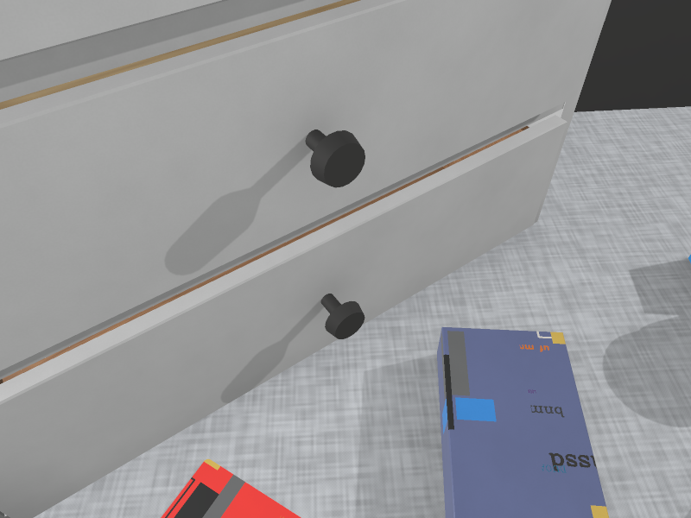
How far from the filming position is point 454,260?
0.436 meters

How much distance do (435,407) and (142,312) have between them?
0.243 m

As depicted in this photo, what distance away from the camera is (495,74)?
1.041ft

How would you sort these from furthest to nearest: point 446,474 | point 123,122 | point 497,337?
point 497,337
point 446,474
point 123,122

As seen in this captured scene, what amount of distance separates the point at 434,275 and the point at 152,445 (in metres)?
0.245

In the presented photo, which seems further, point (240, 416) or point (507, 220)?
point (507, 220)

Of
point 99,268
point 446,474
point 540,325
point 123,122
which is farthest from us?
point 540,325

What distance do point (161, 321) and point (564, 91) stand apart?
12.33 inches

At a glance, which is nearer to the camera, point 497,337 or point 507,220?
point 497,337

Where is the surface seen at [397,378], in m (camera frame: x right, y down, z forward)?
(0.040, 0.091, 0.399)

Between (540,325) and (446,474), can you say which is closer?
(446,474)

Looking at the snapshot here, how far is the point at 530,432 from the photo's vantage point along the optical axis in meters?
0.329

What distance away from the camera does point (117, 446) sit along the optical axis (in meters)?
0.325

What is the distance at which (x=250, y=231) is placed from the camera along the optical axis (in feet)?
0.915

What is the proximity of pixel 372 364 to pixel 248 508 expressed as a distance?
5.31 inches

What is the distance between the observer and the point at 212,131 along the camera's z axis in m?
0.228

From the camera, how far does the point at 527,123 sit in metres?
0.395

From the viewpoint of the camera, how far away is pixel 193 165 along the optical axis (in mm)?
233

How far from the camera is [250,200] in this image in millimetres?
265

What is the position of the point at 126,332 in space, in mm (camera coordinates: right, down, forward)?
(-116, 39, 278)

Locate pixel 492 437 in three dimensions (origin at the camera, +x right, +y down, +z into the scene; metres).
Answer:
(0.092, 0.112, 0.328)

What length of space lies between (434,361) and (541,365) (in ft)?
0.267

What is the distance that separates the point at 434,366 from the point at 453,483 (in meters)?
0.108
